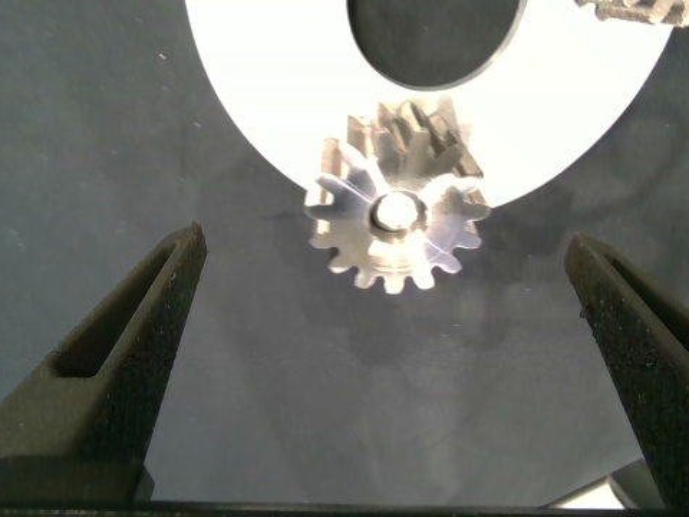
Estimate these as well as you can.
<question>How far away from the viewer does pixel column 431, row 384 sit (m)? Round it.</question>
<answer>roughly 0.22 meters</answer>
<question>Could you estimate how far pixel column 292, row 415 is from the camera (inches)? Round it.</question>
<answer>roughly 9 inches</answer>
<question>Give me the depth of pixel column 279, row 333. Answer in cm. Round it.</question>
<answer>roughly 20 centimeters</answer>
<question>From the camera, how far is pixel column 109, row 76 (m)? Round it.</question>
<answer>roughly 0.14 meters</answer>
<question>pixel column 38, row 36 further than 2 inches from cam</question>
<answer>yes</answer>
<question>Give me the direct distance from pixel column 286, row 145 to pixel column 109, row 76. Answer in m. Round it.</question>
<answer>roughly 0.06 meters</answer>
